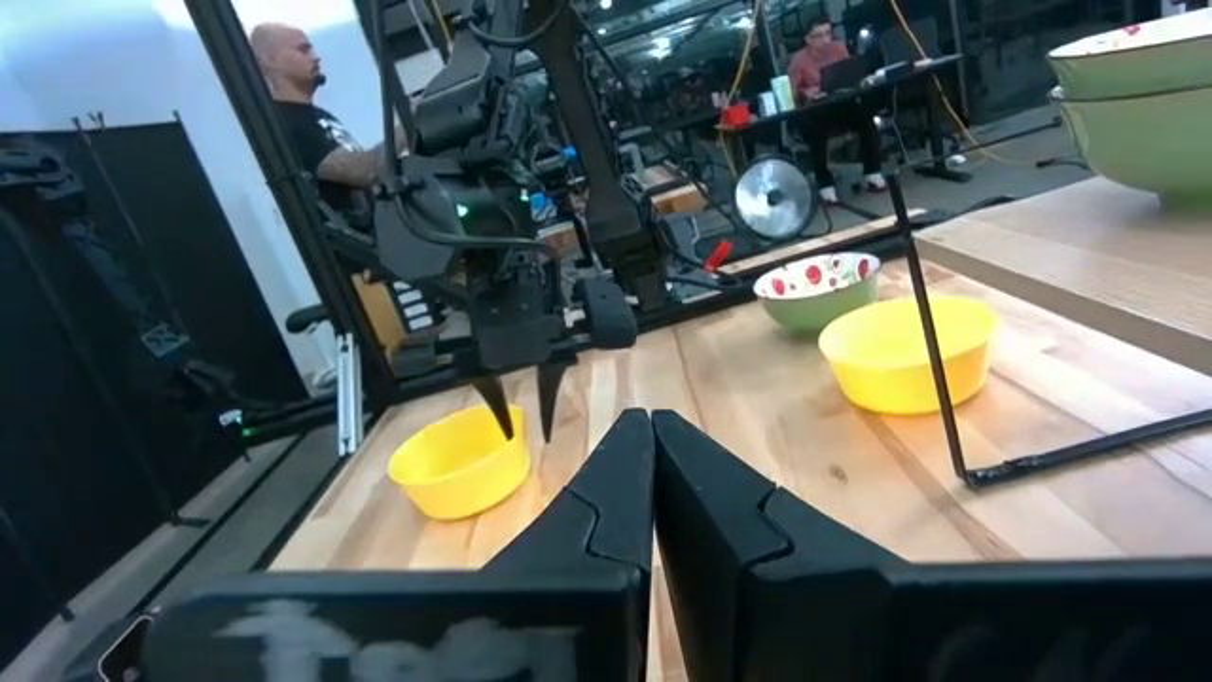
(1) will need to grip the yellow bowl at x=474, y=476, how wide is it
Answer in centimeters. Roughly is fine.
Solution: 10
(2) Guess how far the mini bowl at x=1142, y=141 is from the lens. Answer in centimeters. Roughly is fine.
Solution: 22
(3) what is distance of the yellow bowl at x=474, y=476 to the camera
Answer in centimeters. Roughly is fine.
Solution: 47
